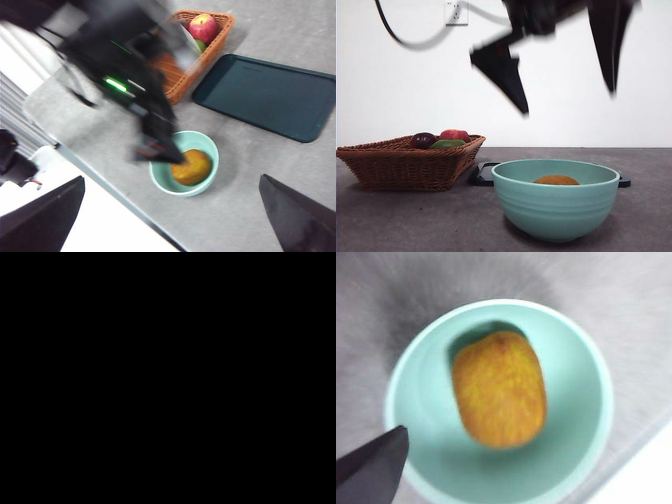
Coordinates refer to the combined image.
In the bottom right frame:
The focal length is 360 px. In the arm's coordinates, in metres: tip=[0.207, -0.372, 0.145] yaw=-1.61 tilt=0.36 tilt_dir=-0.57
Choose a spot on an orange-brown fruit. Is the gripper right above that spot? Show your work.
Orange-brown fruit: pixel (499, 390)
Going straight down, the gripper lands at: (517, 391)
Gap right in the image: about -0.010 m
Gap up in the image: about 0.002 m
Image right, in the arm's axes = (cos(yaw), sin(yaw)) = (cos(-1.61), sin(-1.61)) = (-0.039, -0.999)
Image up, in the arm's axes = (-sin(yaw), cos(yaw)) = (0.999, -0.039)
Move = gap right * image right + gap up * image up = -0.010 * (-0.039, -0.999) + 0.002 * (0.999, -0.039) = (0.002, 0.010) m
New position = tip + move = (0.207, -0.372) + (0.002, 0.010) = (0.209, -0.362) m
Distance to move = sqrt(0.002^2 + 0.010^2) = 0.010 m
Lined up (within 0.02 m)? 0.010 < 0.02, so yes
